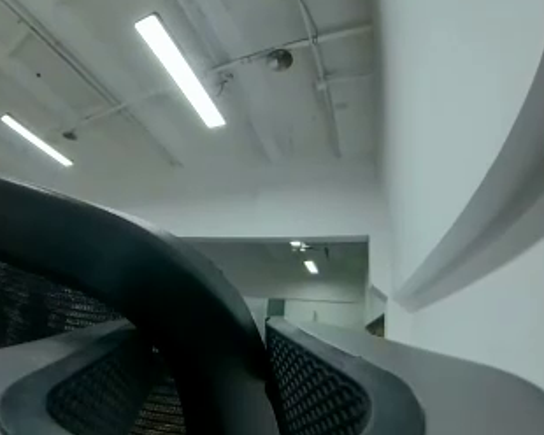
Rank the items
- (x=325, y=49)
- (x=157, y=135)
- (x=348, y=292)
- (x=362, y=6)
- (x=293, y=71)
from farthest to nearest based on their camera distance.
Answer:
(x=348, y=292), (x=157, y=135), (x=293, y=71), (x=325, y=49), (x=362, y=6)

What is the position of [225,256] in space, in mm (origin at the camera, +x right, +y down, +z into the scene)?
(-1310, 1156, 7570)

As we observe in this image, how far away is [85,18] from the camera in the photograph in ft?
5.721

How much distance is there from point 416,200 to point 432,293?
2.184 ft

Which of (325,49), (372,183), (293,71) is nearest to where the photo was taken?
(325,49)

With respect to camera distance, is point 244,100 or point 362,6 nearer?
point 362,6

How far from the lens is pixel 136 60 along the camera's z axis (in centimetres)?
230.5

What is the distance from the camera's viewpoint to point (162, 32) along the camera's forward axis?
149.0cm

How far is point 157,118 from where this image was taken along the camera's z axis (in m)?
3.181

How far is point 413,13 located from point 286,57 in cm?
107.9

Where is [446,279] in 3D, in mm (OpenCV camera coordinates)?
(960, 347, 1388)

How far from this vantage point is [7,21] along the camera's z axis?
5.302ft

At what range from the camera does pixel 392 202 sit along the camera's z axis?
2.299m

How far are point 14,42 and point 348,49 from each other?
12.757 ft

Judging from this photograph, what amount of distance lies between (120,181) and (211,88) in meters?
3.080

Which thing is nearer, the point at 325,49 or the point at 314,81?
the point at 325,49

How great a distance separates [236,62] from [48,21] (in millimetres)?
2126

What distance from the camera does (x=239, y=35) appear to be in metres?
2.047

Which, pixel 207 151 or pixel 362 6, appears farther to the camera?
pixel 207 151

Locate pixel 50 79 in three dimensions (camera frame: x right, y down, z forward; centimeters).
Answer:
(-302.1, -191.6, 255.3)

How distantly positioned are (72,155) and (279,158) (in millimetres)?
4155

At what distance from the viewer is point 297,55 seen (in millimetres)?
2150

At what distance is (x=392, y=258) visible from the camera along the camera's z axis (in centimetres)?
239.2
